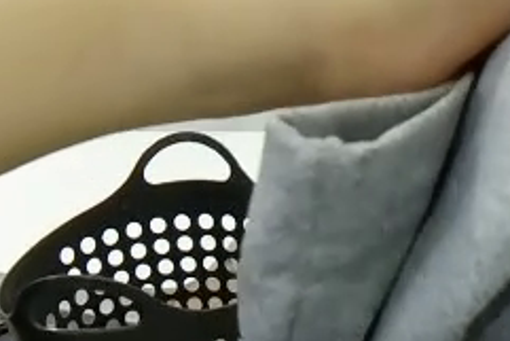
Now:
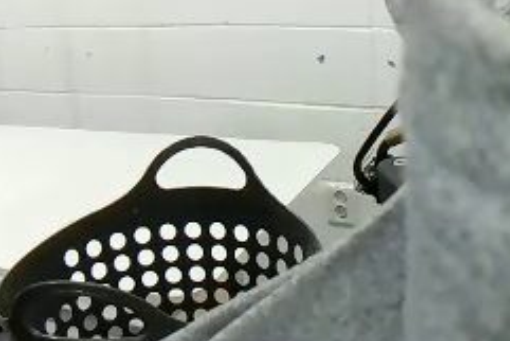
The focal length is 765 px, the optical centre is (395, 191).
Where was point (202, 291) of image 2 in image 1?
[194, 281]
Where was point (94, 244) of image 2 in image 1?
[88, 241]
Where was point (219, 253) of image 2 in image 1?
[208, 243]
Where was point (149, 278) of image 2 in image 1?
[142, 271]
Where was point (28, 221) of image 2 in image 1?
[21, 224]
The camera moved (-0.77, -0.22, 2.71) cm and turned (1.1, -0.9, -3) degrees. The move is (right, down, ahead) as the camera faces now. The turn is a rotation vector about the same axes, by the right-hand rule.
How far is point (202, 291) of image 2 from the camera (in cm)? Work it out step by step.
Same point in image 1: (194, 281)
Lens distortion: too large to triangulate
Depth ≈ 65.1 cm
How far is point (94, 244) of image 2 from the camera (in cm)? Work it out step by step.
Same point in image 1: (88, 241)
Lens distortion: too large to triangulate
Depth ≈ 62.2 cm
